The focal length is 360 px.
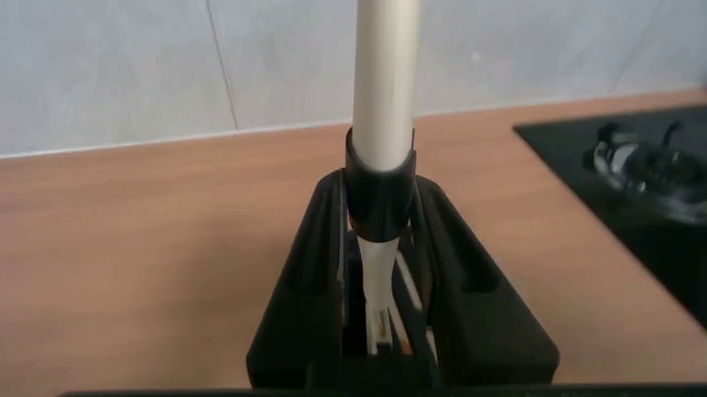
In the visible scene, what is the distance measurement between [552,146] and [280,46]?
0.485 metres

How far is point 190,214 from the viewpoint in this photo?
0.488 meters

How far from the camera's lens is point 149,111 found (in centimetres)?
59.8

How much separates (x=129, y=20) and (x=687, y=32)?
104.5 cm

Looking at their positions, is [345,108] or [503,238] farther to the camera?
[345,108]

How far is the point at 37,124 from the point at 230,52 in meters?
0.332

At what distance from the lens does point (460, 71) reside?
0.663 meters

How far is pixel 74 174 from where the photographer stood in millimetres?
531

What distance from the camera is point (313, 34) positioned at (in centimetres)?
56.4

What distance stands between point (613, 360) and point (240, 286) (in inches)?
15.66

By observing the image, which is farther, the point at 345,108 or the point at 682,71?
the point at 682,71

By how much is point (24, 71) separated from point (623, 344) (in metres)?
0.833

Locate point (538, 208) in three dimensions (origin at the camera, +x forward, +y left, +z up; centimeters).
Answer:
(50.7, -26.6, -1.0)

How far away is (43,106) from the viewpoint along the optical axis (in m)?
0.552

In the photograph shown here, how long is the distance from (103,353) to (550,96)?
2.905ft

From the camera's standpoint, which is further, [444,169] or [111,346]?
[444,169]

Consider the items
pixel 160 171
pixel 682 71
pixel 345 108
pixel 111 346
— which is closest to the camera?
pixel 111 346

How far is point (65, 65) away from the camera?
0.519 meters

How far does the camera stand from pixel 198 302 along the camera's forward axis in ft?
1.299

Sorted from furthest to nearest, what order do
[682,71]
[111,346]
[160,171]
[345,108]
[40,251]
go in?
[682,71] → [345,108] → [160,171] → [40,251] → [111,346]

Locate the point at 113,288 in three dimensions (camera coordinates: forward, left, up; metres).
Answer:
(0.402, 0.269, -0.098)

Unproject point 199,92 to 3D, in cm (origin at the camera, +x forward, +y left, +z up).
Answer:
(59.2, 25.1, 18.2)

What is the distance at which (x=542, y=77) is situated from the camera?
2.404 ft
